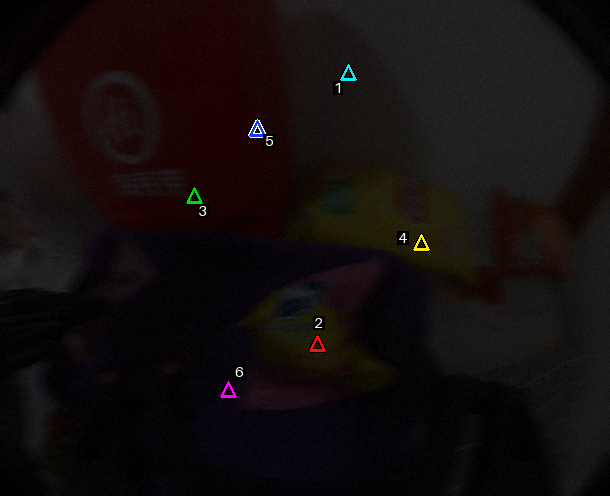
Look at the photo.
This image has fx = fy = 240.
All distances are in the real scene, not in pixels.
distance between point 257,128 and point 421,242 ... 0.162 meters.
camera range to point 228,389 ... 0.149 meters.
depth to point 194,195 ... 0.163 meters.
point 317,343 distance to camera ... 0.114 meters.
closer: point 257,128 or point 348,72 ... Point 257,128.
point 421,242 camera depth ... 0.193 meters.
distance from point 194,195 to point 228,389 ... 0.150 meters.
